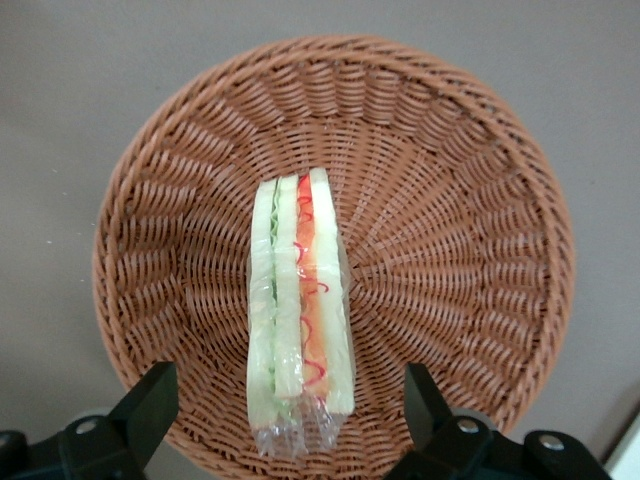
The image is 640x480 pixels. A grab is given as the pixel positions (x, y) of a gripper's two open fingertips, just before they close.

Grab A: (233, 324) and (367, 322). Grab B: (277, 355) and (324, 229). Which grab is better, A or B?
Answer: A

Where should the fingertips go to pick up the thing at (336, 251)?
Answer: [[232, 298], [369, 290]]

